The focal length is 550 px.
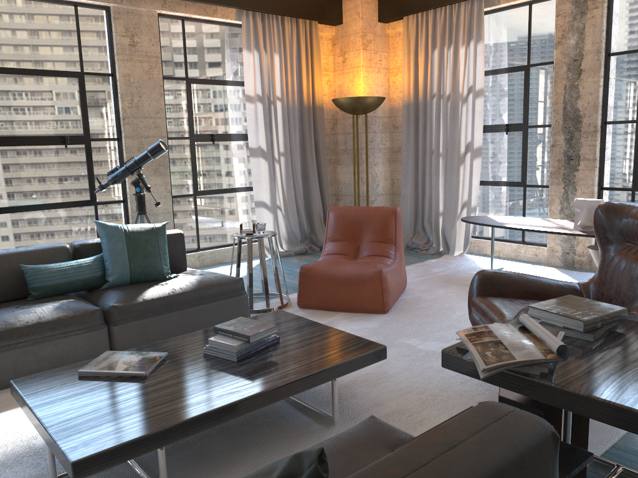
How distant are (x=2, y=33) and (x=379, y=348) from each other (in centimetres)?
437

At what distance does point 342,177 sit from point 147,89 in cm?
275

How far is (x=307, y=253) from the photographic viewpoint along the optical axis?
22.1 feet

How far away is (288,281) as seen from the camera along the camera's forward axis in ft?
17.9

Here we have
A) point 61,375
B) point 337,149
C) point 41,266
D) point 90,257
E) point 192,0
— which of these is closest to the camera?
point 61,375

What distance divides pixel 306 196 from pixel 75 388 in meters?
4.73

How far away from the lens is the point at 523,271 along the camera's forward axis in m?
5.53

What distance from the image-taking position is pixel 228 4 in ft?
19.3

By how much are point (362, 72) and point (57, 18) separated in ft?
11.2

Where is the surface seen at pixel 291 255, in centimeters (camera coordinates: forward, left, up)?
(666, 33, -20)

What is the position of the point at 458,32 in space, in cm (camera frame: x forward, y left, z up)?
(610, -154, 229)

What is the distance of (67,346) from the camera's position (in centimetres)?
332

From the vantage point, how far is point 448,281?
5.18 meters

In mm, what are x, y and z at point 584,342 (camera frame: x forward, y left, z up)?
(2018, -968, -377)

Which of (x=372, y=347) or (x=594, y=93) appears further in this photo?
(x=594, y=93)

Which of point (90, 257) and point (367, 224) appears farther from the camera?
point (367, 224)

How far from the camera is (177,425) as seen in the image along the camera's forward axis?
2026mm

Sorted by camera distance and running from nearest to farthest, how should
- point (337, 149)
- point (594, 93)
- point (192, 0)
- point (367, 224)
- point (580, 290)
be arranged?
point (580, 290), point (367, 224), point (594, 93), point (192, 0), point (337, 149)

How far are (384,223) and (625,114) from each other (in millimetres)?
2518

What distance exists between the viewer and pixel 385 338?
3.72 metres

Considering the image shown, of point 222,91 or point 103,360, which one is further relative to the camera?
point 222,91

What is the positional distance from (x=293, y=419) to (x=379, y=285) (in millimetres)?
1751

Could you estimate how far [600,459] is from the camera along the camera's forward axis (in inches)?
87.5
